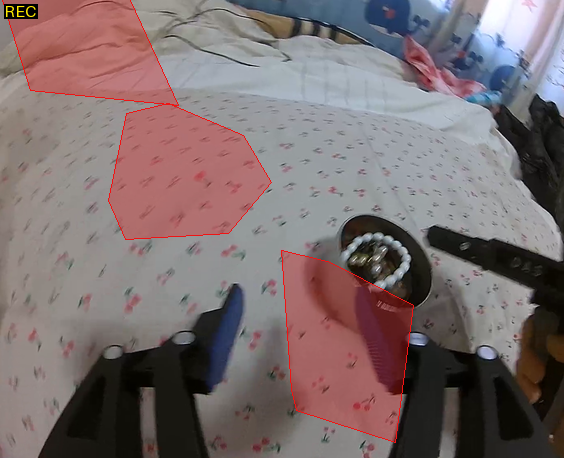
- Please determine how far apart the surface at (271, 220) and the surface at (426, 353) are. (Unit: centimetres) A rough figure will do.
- The real-world distance between the surface at (271, 220) and the surface at (426, 353) is approximately 19 cm.
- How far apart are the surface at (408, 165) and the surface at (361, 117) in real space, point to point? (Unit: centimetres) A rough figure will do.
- Going straight from the surface at (408, 165) to the surface at (361, 117) covers 13 cm.
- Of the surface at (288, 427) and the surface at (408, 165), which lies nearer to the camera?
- Of the surface at (288, 427) and the surface at (408, 165), the shallower in depth is the surface at (288, 427).
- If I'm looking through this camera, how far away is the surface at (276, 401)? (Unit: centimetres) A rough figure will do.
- The distance from the camera to the surface at (276, 401) is 14 cm.
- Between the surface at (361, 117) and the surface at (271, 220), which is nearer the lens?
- The nearer to the camera, of the surface at (271, 220) and the surface at (361, 117), is the surface at (271, 220).
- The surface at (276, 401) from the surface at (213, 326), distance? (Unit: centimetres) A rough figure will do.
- Measured in 3D, the distance from the surface at (276, 401) to the surface at (213, 326) is 10 cm.
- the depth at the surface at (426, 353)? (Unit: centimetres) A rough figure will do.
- Along the camera's viewing axis, the surface at (426, 353) is 6 cm out.
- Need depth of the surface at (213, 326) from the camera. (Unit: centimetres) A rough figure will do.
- Seen from the camera, the surface at (213, 326) lies at a depth of 8 cm.
